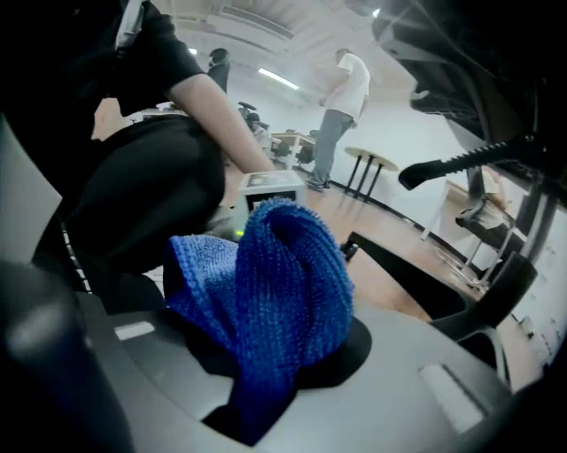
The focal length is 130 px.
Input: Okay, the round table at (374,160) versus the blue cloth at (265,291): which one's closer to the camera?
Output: The closer one is the blue cloth.
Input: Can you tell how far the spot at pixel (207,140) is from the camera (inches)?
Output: It's about 7.4 in away.
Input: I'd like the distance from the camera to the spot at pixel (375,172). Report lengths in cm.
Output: 204.1 cm, roughly.
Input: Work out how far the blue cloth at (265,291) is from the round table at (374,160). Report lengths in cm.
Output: Somewhere around 262.0 cm.
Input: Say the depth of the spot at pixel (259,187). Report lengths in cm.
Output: Around 11.5 cm.
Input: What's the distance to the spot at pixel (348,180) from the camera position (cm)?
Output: It's 244.5 cm away.
